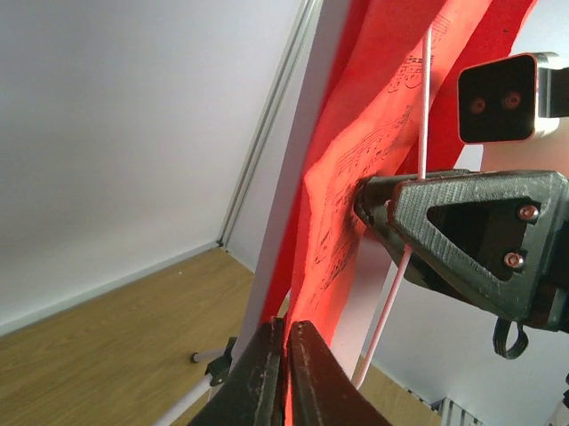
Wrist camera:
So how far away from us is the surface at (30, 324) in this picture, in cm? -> 60.8 cm
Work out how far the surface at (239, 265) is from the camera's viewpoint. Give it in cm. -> 98.1 cm
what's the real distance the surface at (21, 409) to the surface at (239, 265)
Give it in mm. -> 564 mm
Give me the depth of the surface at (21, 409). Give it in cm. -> 49.7 cm
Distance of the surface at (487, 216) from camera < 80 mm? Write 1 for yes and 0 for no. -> 0
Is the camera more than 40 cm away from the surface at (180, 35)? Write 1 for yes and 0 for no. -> 1
